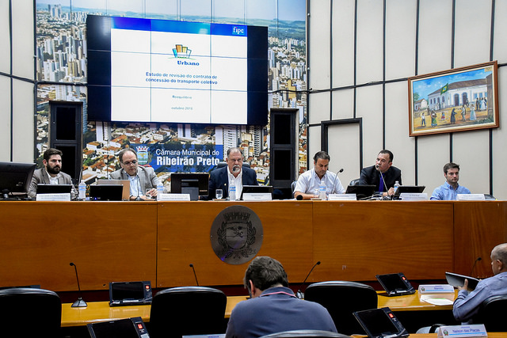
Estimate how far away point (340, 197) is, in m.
3.57
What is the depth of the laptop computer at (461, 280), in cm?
276.8
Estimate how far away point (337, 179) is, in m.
5.06
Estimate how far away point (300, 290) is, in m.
3.12
